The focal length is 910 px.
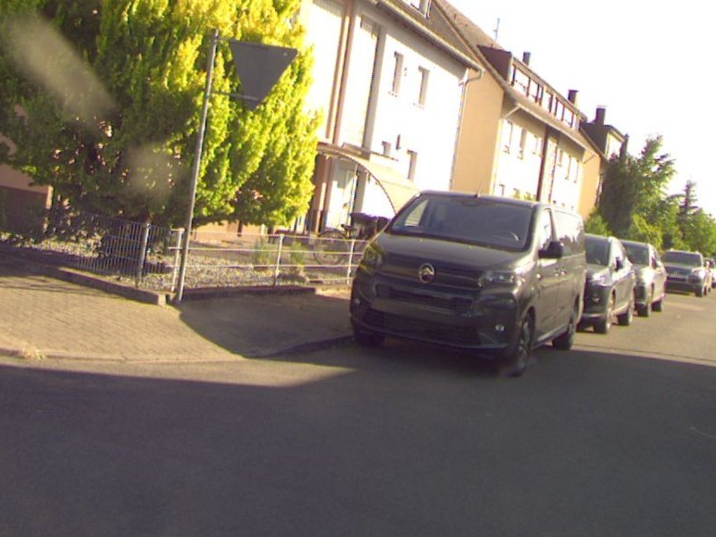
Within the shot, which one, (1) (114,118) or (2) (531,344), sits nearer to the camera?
(2) (531,344)

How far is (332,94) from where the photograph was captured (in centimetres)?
2469

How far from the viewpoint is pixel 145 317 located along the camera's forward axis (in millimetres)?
9281

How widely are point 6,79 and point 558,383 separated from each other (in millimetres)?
7528

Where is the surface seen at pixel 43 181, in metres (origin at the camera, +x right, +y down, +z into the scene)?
(-4.46, -1.19, 12.52)

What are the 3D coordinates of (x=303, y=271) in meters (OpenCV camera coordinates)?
(-1.01, 0.04, 16.46)

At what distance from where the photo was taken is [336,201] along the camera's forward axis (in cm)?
2573

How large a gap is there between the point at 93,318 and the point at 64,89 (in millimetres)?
3413

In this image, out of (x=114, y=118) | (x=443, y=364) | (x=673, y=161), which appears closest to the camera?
(x=443, y=364)

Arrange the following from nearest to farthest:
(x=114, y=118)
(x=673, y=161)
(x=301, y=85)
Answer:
1. (x=114, y=118)
2. (x=301, y=85)
3. (x=673, y=161)

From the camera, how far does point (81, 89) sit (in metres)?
11.0

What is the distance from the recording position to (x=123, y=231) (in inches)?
468

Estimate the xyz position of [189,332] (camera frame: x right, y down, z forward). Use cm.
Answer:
(-169, 62, 911)

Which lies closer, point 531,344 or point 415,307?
point 415,307

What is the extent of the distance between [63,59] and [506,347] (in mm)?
6228

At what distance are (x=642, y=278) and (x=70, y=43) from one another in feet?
48.3

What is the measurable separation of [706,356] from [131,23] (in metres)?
10.3

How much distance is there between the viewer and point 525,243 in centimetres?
1028

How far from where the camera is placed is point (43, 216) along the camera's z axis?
1214cm

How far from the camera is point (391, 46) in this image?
27312mm

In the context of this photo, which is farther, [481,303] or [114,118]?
[114,118]

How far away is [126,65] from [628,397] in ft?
21.5

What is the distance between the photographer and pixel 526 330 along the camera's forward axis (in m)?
9.91
